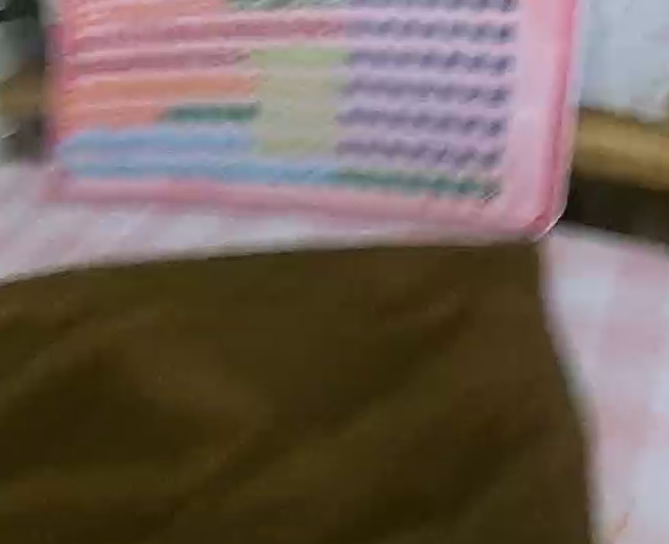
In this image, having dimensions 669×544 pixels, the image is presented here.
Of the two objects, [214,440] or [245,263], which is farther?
[245,263]

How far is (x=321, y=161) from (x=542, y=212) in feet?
0.378

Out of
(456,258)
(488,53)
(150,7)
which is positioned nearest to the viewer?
(456,258)

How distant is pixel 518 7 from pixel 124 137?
229 millimetres

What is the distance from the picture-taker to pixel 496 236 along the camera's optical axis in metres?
0.327

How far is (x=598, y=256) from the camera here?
311 mm

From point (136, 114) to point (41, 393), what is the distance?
0.715 feet

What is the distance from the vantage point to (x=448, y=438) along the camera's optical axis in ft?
0.739

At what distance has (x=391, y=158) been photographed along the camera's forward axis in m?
0.376

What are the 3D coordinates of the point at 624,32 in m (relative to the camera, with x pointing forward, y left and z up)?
(0.358, -0.141, 0.128)

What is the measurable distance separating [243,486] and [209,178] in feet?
0.748

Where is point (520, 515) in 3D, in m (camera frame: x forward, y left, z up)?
(0.203, -0.052, -0.068)

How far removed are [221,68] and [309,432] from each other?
0.242 meters

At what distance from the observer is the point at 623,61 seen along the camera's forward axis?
1.194 feet

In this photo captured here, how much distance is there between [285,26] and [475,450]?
10.16 inches

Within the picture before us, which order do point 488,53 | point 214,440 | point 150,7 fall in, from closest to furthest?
point 214,440
point 488,53
point 150,7

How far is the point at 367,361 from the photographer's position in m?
0.257

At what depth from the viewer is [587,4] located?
1.182 ft

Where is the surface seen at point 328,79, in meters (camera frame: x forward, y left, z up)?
(0.383, 0.005, 0.099)

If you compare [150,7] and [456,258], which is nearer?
[456,258]

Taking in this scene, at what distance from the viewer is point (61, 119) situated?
1.480 feet

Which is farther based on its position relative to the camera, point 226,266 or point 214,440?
point 226,266

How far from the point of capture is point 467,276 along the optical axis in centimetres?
29.1
